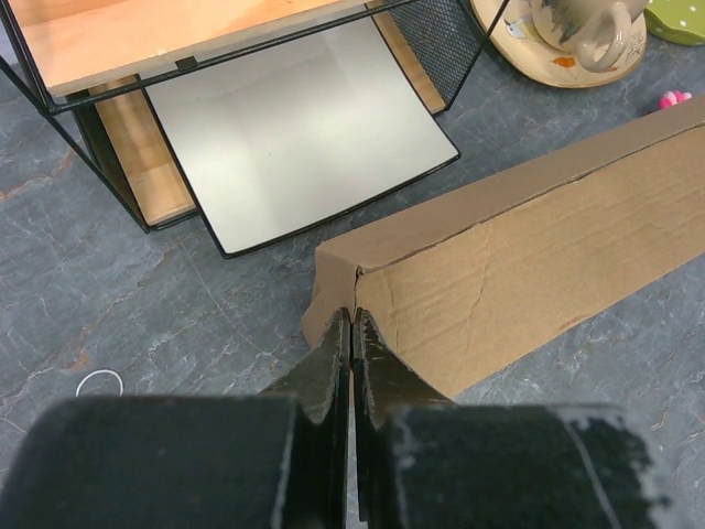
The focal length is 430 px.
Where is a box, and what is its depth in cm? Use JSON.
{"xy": [474, 276], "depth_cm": 18.2}
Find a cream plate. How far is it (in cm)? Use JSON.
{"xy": [552, 66], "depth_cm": 44.7}
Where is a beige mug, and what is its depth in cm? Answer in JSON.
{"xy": [576, 27], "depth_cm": 40.3}
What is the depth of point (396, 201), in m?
0.390
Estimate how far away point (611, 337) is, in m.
0.387
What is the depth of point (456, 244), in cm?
17.8
